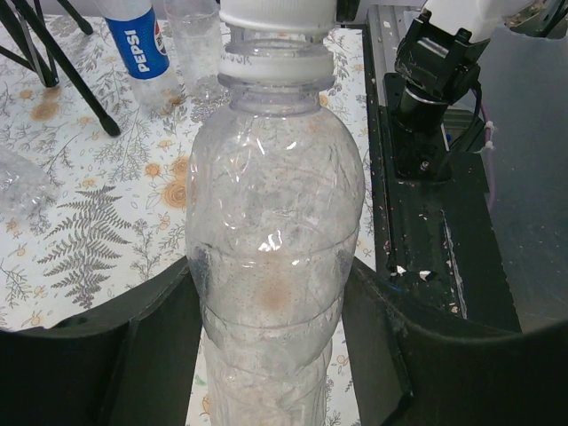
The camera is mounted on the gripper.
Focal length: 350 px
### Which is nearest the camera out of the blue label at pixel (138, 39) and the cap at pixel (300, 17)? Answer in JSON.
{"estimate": "cap"}

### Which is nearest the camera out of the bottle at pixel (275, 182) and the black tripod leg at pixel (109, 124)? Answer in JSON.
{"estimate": "bottle"}

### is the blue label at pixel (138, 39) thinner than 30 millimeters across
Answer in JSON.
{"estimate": false}

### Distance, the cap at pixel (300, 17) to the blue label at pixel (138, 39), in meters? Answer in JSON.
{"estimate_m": 0.391}

